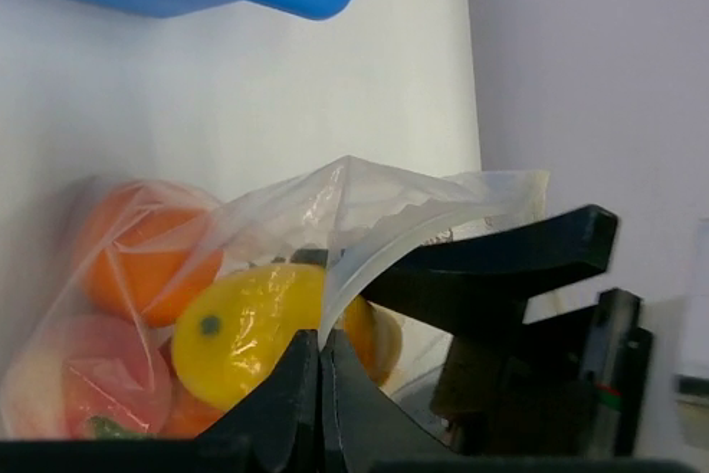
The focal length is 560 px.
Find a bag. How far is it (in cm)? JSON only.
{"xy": [131, 357], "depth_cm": 25.9}
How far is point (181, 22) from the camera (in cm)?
35.6
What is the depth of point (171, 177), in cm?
35.0
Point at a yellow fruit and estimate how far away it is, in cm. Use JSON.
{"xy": [233, 332], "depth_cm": 19.1}
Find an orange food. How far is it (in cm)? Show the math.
Location: (138, 239)
Opposite edges: (95, 304), (193, 202)
Size in the image = √((193 - 95)² + (304 - 202)²) = 141 px
Real size ≈ 7.0 cm
Distance = focal length × real size / size in the image = 560 × 7.0 / 141 = 27.8 cm
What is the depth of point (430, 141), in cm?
59.2
